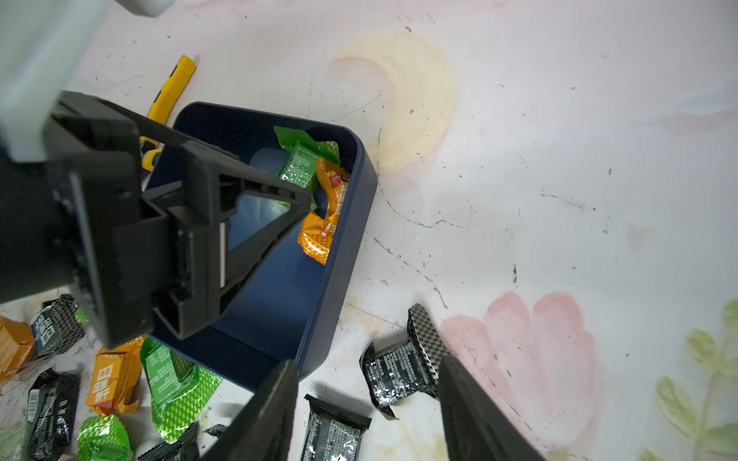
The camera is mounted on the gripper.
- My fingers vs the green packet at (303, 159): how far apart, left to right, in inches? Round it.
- 2 in left
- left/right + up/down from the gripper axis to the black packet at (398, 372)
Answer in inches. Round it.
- 1 in right and 3 in down
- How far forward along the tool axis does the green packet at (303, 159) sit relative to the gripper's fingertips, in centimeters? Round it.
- 18 cm
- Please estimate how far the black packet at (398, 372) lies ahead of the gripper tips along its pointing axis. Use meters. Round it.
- 0.06 m
